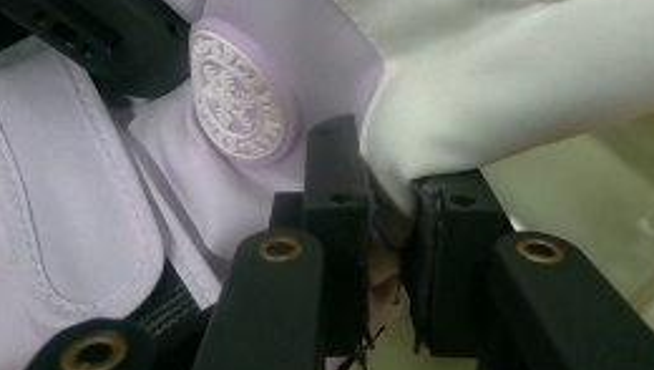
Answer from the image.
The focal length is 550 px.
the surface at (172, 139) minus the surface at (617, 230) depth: -12cm
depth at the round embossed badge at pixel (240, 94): 9cm
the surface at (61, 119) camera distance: 11cm
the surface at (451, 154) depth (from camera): 9cm
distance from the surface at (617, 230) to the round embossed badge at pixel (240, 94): 19cm
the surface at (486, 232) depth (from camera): 8cm
